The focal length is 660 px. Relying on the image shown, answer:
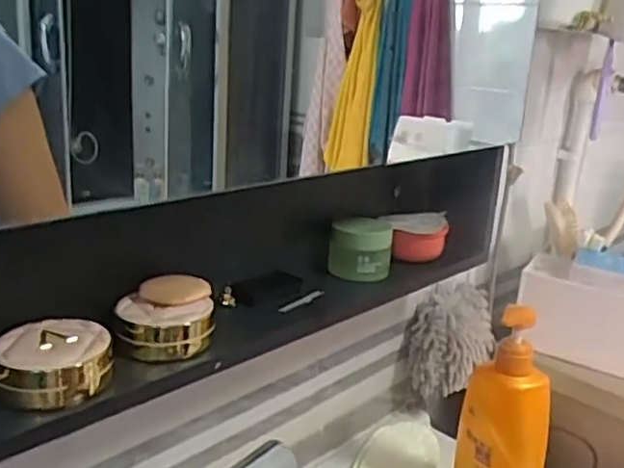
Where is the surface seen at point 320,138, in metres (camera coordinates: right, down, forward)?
(0.031, -0.358, 2.446)

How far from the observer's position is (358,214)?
28.38 inches

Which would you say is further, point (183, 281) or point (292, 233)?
point (292, 233)

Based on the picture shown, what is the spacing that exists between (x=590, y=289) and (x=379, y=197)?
1.038 feet

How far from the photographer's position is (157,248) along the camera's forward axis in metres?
0.569

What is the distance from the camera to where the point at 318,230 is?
26.38 inches

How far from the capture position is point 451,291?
87.7 centimetres

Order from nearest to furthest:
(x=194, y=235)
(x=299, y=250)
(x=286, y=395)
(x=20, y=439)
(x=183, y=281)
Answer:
1. (x=20, y=439)
2. (x=183, y=281)
3. (x=194, y=235)
4. (x=299, y=250)
5. (x=286, y=395)

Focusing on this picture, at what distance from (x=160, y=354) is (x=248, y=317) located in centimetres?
10.2

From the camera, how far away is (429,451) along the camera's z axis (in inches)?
32.73

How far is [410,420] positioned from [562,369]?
0.216 metres

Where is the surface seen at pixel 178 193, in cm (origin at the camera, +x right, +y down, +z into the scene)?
(-54.7, -16.8, 270.5)

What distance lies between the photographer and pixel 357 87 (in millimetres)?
2155

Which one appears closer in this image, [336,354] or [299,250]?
[299,250]

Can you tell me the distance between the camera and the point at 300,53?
2.268 m

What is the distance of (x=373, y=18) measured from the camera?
1825mm

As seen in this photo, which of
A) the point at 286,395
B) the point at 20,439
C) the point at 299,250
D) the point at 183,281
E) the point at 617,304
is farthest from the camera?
the point at 617,304

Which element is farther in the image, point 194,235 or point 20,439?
point 194,235

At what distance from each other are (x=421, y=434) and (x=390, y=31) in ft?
4.305

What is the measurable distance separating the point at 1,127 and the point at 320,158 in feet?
6.066

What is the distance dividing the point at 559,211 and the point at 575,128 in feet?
0.641

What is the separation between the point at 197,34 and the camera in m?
2.394

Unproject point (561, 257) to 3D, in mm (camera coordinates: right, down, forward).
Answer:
(349, 33, 910)
